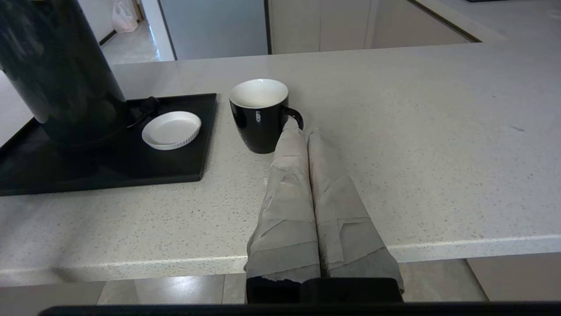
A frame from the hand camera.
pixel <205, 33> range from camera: 155.9 centimeters.
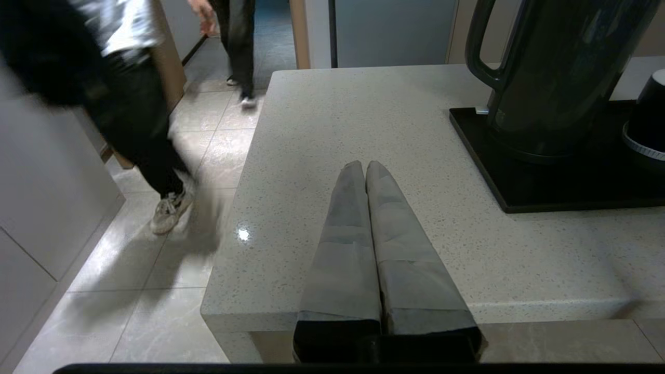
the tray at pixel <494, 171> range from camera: 47.9 centimeters.
